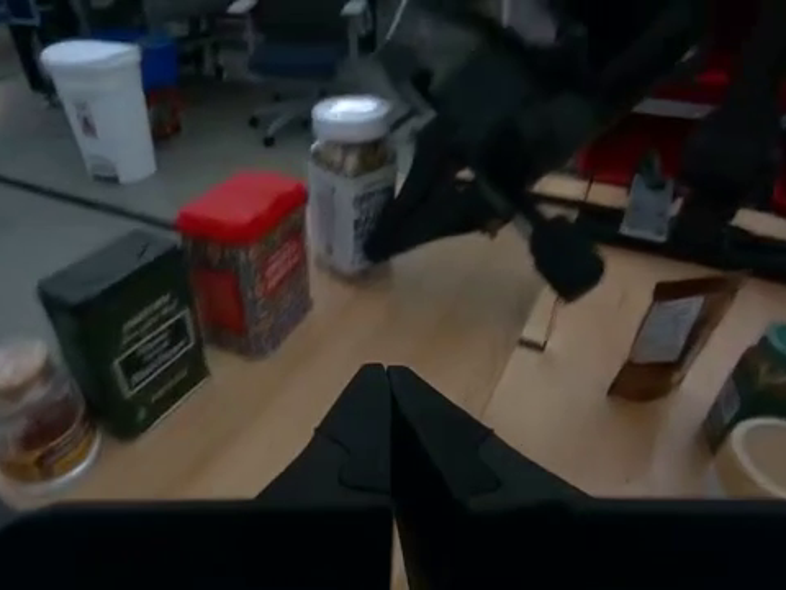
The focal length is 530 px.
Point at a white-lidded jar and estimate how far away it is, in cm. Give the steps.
Location: (354, 154)
Edges: (352, 95), (352, 274)
Apparent size = 274 - 95 = 179 px
True size ~ 10.8 cm
Distance from the camera = focal length * true size / apparent size = 530 * 10.8 / 179 = 32.0 cm
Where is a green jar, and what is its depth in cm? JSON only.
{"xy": [775, 385], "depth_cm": 35.6}
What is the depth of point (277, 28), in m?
3.10
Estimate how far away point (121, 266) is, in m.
0.22
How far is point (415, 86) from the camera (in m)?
0.31
